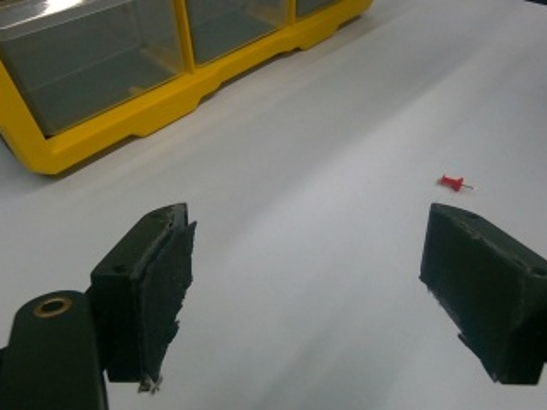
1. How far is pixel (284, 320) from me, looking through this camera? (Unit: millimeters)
190
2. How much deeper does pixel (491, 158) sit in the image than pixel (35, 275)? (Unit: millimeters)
65
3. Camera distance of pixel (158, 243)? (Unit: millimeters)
80
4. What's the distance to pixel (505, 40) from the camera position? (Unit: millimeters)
393
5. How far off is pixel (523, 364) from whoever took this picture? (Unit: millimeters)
72
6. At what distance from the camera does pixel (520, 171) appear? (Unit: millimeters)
263
